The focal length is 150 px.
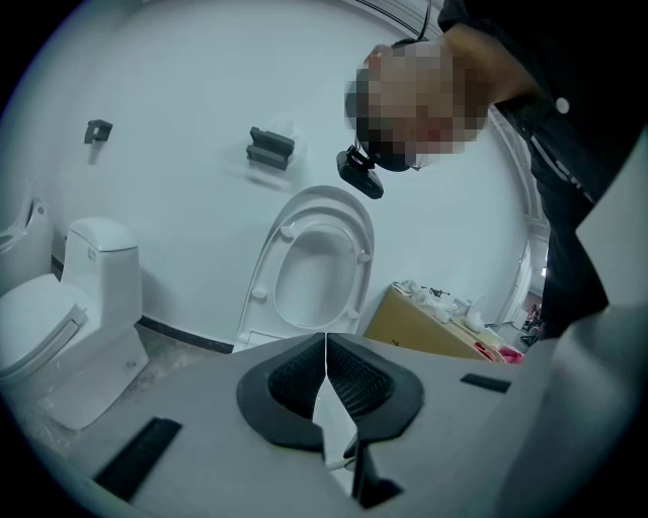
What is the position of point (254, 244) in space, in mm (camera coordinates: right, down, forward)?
(-320, -61, 647)

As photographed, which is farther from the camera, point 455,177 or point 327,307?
point 455,177

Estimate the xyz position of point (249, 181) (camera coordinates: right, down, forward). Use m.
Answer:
(-0.324, -0.326, 0.570)

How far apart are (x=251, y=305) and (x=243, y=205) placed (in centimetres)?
42.5

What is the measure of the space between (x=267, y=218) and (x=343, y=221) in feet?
1.160

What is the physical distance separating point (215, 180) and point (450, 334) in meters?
1.166

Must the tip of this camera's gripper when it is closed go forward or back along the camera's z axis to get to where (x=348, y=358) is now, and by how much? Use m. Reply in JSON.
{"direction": "back", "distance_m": 0.031}

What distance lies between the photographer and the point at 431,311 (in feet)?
2.222

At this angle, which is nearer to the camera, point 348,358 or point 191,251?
point 348,358

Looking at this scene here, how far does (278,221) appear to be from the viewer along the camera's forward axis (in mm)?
431

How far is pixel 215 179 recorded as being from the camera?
0.528 meters

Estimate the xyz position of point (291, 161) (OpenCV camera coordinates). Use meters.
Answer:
(-0.149, -0.414, 0.580)

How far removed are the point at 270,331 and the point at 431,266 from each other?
41.22 inches

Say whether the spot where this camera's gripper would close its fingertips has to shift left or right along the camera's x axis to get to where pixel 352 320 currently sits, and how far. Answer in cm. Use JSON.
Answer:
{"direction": "right", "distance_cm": 8.6}

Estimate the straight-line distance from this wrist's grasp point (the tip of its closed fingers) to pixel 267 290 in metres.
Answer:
0.366

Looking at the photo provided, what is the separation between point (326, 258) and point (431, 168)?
858 mm

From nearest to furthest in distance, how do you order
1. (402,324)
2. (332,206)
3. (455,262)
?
(332,206), (402,324), (455,262)

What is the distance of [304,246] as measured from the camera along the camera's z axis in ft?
1.635

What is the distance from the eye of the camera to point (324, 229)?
19.92 inches

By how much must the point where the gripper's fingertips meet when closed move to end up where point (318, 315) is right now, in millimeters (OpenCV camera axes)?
(-34, 148, 405)

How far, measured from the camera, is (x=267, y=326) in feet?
1.450

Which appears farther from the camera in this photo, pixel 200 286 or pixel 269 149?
pixel 200 286

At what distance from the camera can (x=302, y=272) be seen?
1.667ft

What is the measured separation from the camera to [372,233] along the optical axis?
511mm

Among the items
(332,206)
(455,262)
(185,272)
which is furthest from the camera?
(455,262)

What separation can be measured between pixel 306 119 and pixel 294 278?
681 mm

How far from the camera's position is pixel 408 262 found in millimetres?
874
